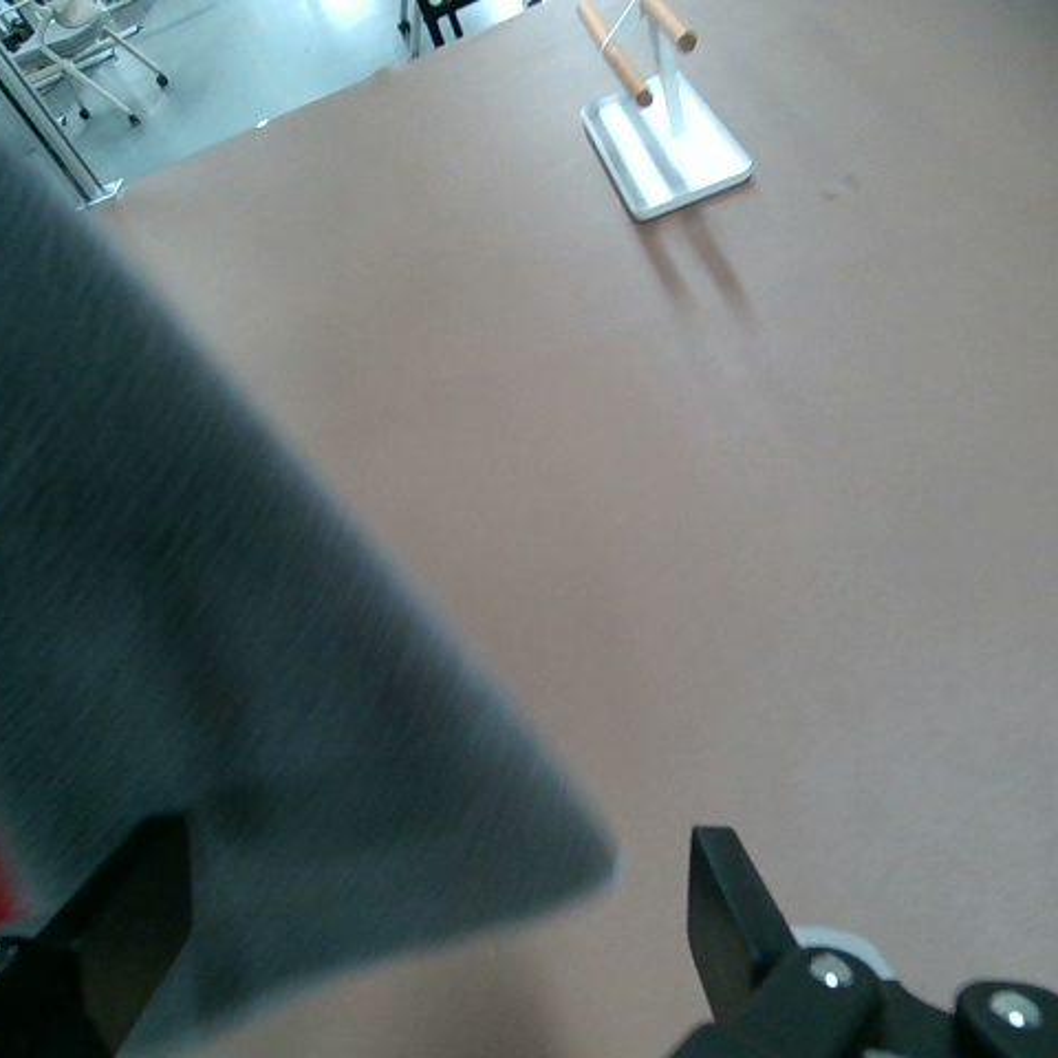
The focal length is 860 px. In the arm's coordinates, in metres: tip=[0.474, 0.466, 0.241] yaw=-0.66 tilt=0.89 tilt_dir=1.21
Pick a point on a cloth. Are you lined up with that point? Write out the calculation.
Cloth: at (133, 618)
Where the gripper would land, going straight down: (447, 842)
Offset right in the image ≈ -0.028 m
Offset up in the image ≈ 0.017 m
Image right, in the arm's axes = (cos(yaw), sin(yaw)) = (cos(-0.66), sin(-0.66)) = (0.790, -0.613)
Image up, in the arm's axes = (-sin(yaw), cos(yaw)) = (0.613, 0.790)
Move = offset right · image right + offset up · image up = -0.028 · (0.790, -0.613) + 0.017 · (0.613, 0.790) = (-0.012, 0.031) m
New position = tip + move = (0.474, 0.466) + (-0.012, 0.031) = (0.462, 0.497) m
Distance to move = √((-0.012)² + 0.031²) = 0.033 m
Lined up (within 0.02 m)? 0.033 ≥ 0.02, so no
